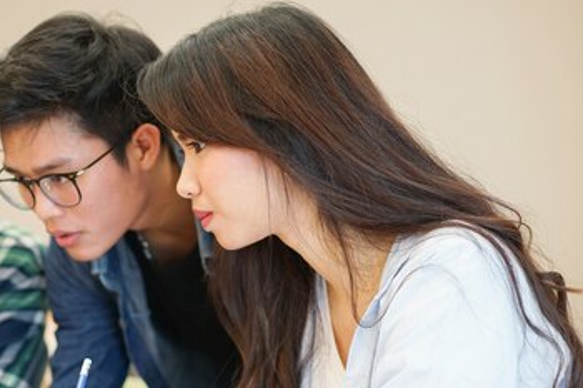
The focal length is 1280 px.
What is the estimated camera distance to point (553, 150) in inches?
127

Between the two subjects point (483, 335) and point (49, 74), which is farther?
point (49, 74)

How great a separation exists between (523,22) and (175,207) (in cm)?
160

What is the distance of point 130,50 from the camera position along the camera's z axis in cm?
184

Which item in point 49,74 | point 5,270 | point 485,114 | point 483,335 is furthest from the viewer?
point 485,114

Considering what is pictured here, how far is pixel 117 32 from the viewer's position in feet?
6.09

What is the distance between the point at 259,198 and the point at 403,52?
207cm

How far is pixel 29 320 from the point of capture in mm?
2076

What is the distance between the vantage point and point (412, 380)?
1.22 meters

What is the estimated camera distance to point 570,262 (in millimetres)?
3203

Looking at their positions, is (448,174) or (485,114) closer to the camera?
(448,174)

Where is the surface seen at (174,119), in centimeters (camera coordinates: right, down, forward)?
(-13, -8, 143)

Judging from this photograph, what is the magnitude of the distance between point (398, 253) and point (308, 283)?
0.78 feet

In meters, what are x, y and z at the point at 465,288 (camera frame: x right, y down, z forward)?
(0.17, 0.09, 1.28)

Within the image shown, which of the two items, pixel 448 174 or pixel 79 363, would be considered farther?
pixel 79 363

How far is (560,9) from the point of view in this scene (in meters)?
3.21

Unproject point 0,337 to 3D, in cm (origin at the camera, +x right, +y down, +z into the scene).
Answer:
(-47, 23, 205)

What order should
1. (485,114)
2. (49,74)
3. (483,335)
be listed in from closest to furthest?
1. (483,335)
2. (49,74)
3. (485,114)

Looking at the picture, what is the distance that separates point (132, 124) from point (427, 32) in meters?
1.70

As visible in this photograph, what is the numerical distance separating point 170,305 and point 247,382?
1.55ft

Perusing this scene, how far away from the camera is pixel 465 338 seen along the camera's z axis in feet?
4.05

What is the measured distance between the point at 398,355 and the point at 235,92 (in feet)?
1.12

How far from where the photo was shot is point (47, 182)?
5.83 feet
